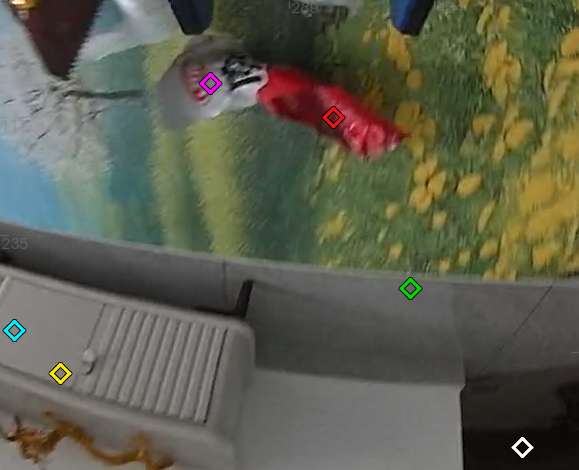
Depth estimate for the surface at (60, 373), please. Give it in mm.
951
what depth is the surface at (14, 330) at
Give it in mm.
1000
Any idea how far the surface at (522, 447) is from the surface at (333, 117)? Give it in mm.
2038
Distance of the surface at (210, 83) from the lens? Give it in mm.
207
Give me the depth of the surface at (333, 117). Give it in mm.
221
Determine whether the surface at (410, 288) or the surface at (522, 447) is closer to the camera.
surface at (410, 288)
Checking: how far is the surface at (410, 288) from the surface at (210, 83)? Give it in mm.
990
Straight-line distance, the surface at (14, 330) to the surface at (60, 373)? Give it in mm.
167
